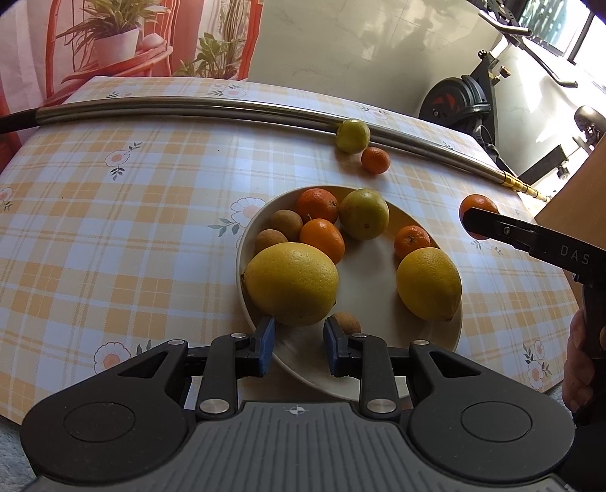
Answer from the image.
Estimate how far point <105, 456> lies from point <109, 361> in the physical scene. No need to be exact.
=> Just about 153 mm.
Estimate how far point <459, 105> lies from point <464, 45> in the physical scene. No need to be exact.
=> Just about 546 mm.
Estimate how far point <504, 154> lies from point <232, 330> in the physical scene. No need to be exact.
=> Just about 1455 mm.
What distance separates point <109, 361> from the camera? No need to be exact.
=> Its depth is about 155 mm.
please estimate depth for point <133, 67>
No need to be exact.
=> Depth: 530 mm.
